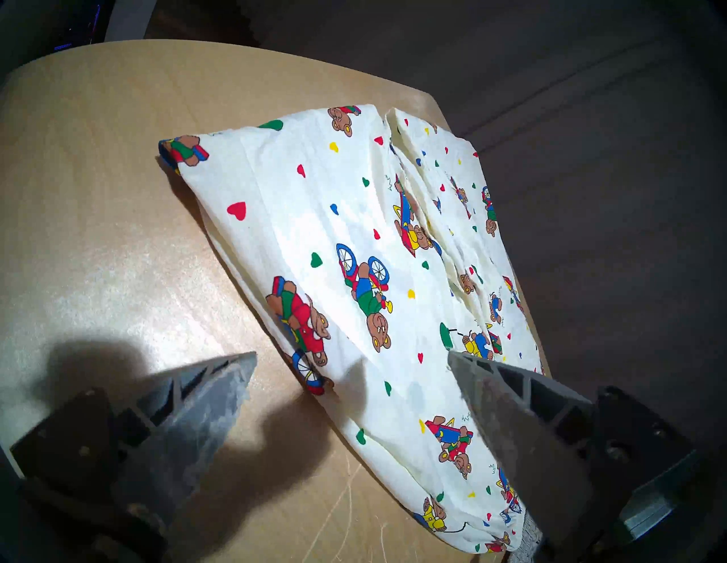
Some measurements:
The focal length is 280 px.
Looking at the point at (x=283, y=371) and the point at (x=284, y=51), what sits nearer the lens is the point at (x=283, y=371).
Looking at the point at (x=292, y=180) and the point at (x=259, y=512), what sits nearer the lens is the point at (x=259, y=512).
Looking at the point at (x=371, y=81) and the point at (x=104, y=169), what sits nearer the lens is the point at (x=104, y=169).
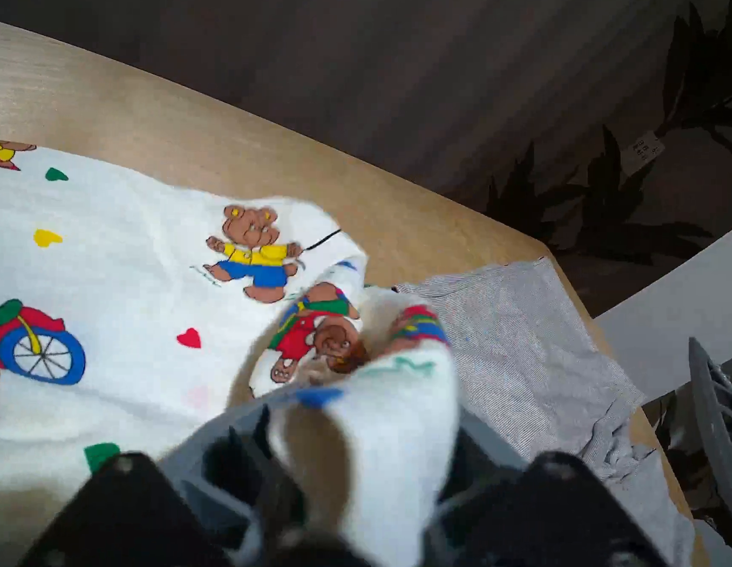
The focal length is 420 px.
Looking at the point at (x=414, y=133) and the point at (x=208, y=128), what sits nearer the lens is the point at (x=208, y=128).
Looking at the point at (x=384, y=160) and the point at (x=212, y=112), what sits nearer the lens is the point at (x=212, y=112).
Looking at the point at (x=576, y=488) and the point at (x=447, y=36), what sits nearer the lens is the point at (x=576, y=488).
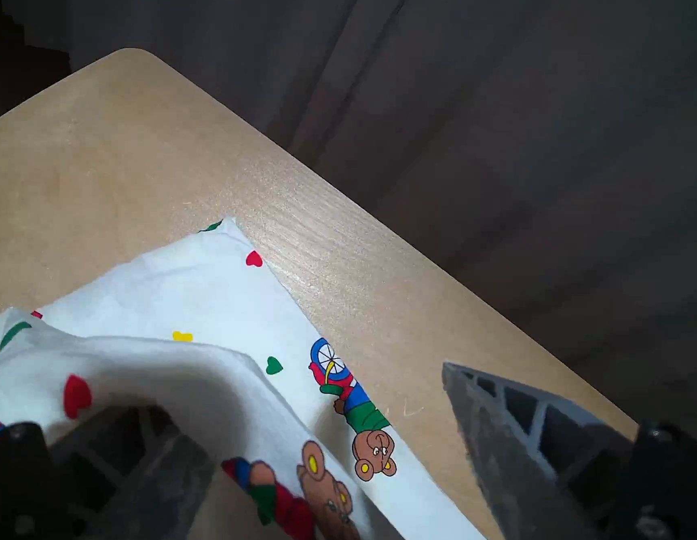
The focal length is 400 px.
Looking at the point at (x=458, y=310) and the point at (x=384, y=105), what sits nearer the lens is the point at (x=458, y=310).
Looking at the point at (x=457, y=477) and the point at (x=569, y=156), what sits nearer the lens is the point at (x=457, y=477).
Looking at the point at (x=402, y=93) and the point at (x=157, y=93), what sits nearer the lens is the point at (x=157, y=93).
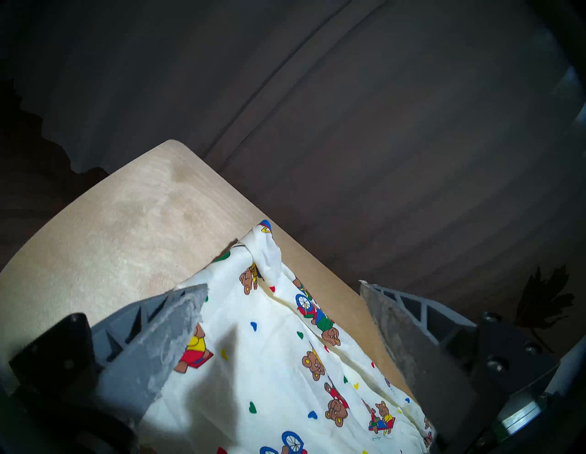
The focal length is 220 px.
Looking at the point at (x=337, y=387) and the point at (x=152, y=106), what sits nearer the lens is the point at (x=337, y=387).
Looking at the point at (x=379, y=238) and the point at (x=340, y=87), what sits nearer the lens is the point at (x=340, y=87).
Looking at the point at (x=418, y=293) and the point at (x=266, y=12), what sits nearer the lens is the point at (x=266, y=12).
